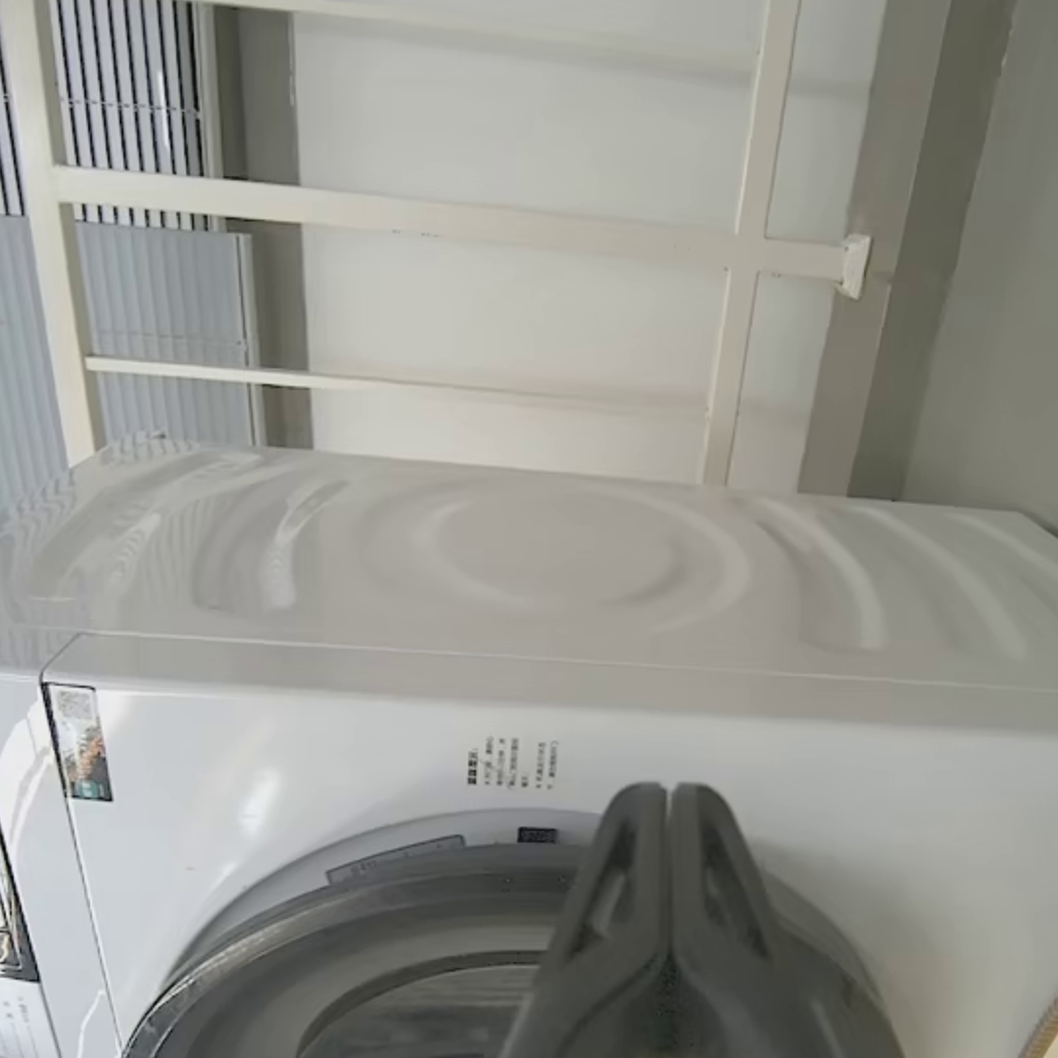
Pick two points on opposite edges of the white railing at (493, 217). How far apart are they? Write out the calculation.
Physical span ≈ 79.6 cm
Opposite edges: (28, 217), (767, 217)
Span in the image = 767 - 28 = 739 px
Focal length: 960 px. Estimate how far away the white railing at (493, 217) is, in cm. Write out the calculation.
Depth = focal length × physical span / span in the image = 960 × 79.6 / 739 = 103.4 cm
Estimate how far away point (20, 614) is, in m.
0.498
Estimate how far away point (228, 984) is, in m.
0.473
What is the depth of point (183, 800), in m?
0.469
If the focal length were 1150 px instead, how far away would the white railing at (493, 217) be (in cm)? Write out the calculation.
Depth = focal length × physical span / span in the image = 1150 × 79.6 / 739 = 123.9 cm
